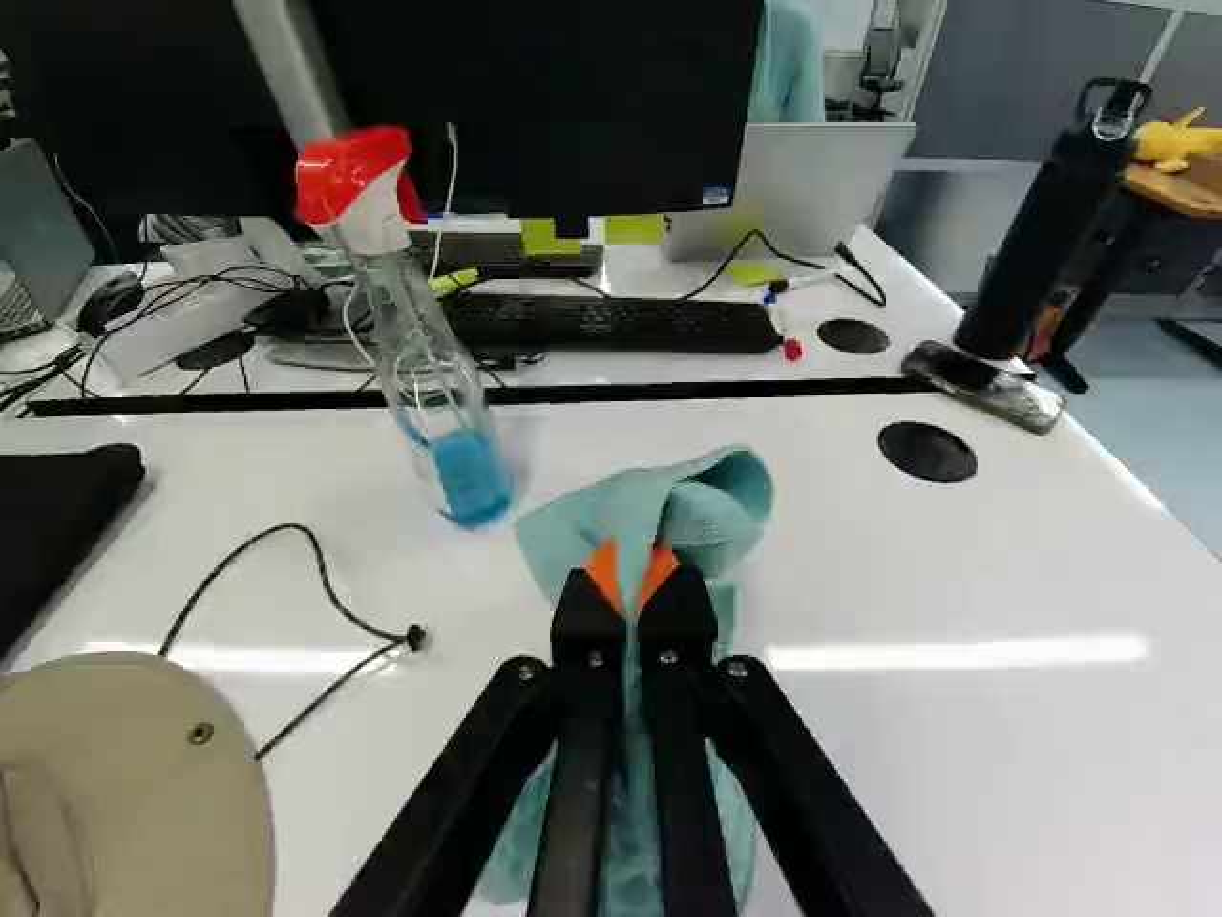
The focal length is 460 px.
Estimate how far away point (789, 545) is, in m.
0.377
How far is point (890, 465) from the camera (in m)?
0.443
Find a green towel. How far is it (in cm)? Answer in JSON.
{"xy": [707, 507], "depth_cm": 16.7}
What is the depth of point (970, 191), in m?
1.982
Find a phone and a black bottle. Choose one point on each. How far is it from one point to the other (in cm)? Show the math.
Phone: at (965, 377), depth: about 52.4 cm
Black bottle: at (1083, 167), depth: about 42.2 cm
Difference in the image plane: about 18.9 cm
Depth difference = 52.4 - 42.2 = 10.2 cm
Total distance = sqrt(difference in the image plane^2 + depth difference^2) = sqrt(18.9^2 + 10.2^2) = 21.5 cm
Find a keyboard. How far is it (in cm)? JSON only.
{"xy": [493, 323], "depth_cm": 55.9}
